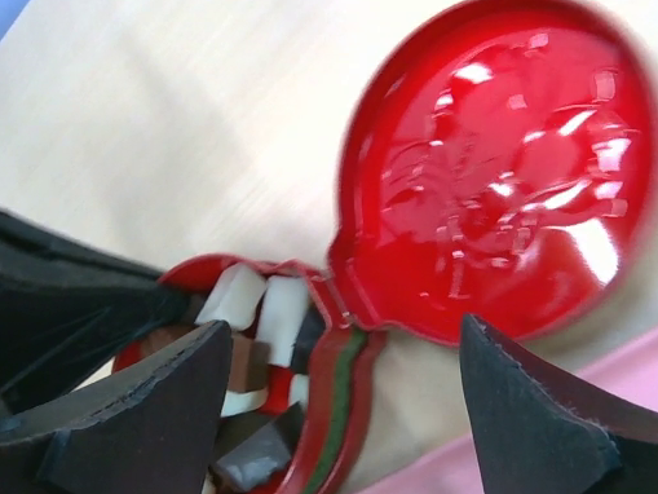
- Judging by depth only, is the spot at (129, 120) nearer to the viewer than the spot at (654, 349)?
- no
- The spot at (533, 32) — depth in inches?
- 6.3 inches
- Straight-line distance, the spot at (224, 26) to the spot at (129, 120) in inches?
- 3.4 inches
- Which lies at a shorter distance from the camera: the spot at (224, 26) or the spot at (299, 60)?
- the spot at (299, 60)
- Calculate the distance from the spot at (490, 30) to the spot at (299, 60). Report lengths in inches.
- 4.8 inches
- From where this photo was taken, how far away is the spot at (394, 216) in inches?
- 7.4 inches
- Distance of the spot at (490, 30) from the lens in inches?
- 6.6 inches
